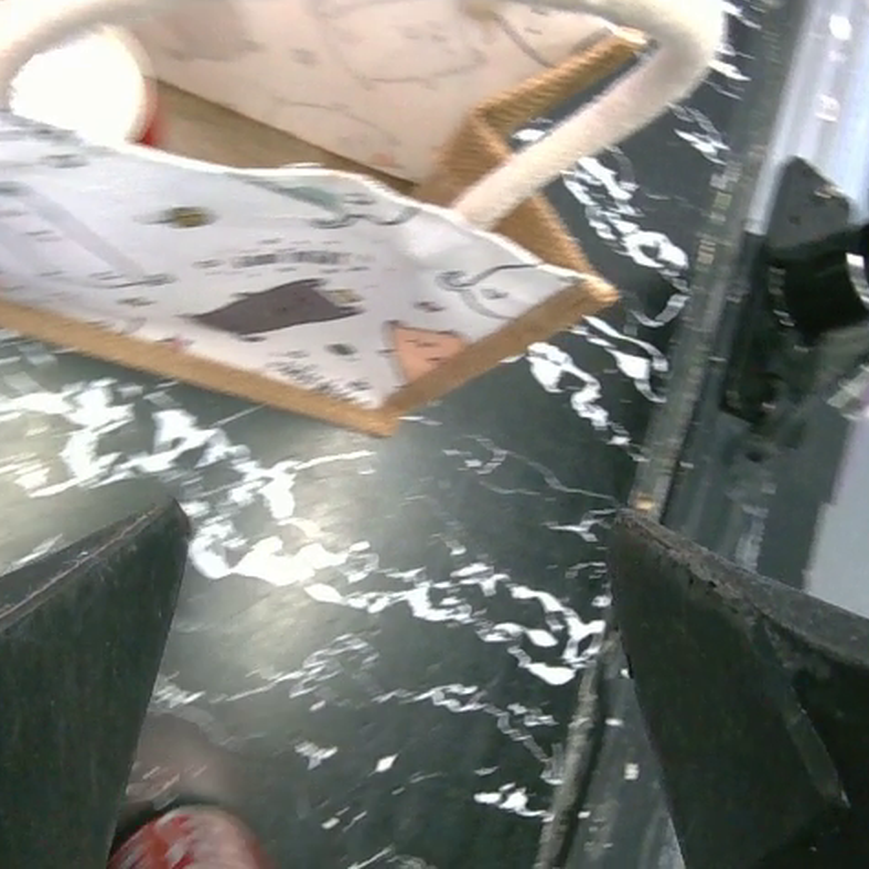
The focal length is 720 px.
* **TCP lateral offset to the bag @ x=310, y=291:** 2.9 cm to the left
* **the cream handle @ x=30, y=22 left-right offset:** 6.6 cm to the left
* **axial distance tip to the cream handle @ x=30, y=22:** 5.8 cm
* **estimated depth of the red can @ x=196, y=836:** 25.3 cm
